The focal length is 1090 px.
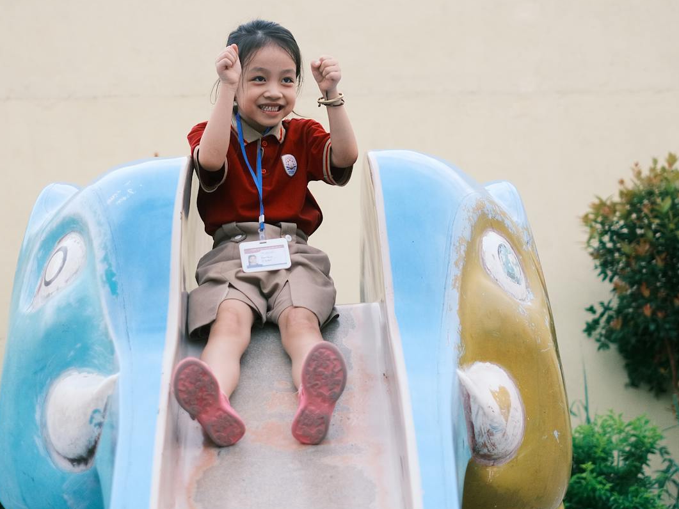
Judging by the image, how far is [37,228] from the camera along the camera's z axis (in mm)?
3069

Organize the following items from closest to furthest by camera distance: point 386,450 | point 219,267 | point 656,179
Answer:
point 386,450
point 219,267
point 656,179

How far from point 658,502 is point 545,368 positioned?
8.69 ft

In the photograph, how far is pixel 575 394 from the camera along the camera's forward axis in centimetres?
626

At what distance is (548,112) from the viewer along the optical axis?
6456 mm

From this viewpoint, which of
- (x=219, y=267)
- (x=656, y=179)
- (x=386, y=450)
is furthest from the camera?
(x=656, y=179)

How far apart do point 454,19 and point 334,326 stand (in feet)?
13.4

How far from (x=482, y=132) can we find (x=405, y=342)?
164 inches

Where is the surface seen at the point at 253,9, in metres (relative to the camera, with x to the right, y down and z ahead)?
(-0.51, -1.45, 6.41)

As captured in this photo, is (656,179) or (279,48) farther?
(656,179)

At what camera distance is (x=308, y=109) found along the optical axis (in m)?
6.33

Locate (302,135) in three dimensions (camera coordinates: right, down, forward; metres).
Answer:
(-0.11, -0.36, 3.28)

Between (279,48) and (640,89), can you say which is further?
(640,89)

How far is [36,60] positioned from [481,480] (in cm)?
465

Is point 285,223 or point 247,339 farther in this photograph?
point 285,223

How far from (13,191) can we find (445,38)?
268cm

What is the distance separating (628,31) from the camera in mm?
6558

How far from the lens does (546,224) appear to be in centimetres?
639

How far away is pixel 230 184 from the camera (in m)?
3.16

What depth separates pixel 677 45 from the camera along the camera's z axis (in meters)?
6.58

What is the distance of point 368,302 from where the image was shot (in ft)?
10.4

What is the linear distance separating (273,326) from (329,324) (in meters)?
0.14

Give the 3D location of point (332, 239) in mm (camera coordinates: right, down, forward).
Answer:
(-43, -87, 6305)
